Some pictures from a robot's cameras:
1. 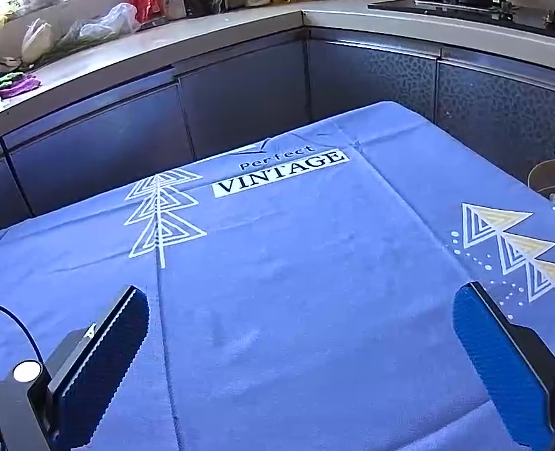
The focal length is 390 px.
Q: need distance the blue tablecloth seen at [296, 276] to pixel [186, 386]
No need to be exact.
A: 13 centimeters
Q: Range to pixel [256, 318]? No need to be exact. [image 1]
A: 30 centimeters
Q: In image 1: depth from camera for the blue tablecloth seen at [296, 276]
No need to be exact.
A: 33 centimeters
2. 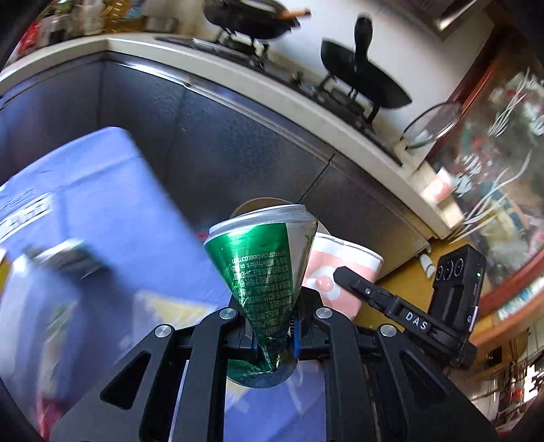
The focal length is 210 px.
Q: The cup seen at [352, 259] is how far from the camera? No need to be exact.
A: 20 centimeters
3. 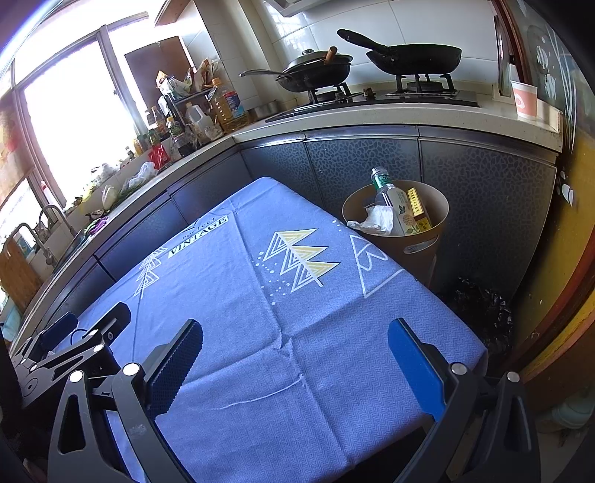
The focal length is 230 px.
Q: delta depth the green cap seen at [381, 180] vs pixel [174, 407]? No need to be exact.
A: 23 centimeters
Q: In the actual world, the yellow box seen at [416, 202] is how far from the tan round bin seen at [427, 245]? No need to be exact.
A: 9 centimeters
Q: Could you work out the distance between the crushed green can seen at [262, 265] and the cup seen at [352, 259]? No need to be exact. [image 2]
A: 15 centimeters
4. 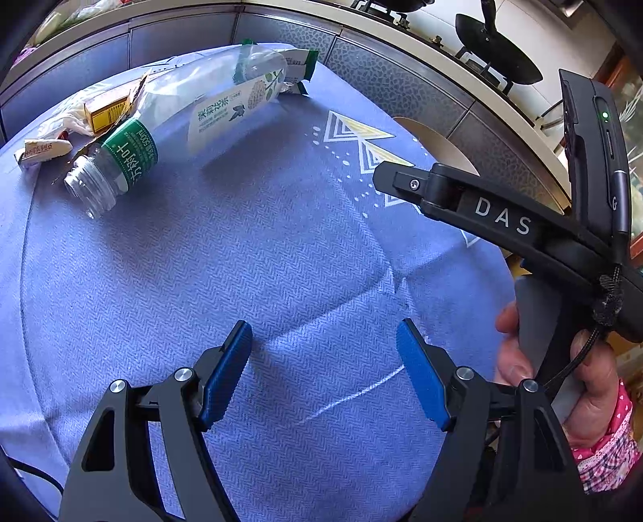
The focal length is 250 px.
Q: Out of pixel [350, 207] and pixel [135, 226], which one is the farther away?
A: pixel [350, 207]
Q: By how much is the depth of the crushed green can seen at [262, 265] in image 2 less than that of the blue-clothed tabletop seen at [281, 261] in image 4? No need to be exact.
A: 7 centimeters
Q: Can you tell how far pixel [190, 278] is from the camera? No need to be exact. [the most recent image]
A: 12 centimeters
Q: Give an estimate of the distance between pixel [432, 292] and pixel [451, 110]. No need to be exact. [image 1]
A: 55 centimeters
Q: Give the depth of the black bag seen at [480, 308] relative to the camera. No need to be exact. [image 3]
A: 52 centimeters
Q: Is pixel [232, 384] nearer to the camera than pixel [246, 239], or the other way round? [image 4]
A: pixel [232, 384]
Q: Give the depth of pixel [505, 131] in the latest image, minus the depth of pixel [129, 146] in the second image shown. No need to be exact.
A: 16 centimeters
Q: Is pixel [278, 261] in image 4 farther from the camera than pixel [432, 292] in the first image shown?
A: no
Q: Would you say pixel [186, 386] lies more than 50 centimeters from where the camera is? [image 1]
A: no
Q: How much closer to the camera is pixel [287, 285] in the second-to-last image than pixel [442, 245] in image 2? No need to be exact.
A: 16 centimeters
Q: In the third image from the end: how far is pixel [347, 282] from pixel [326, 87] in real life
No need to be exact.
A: 60 centimeters
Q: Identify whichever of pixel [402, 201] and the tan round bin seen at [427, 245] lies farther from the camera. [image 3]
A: pixel [402, 201]
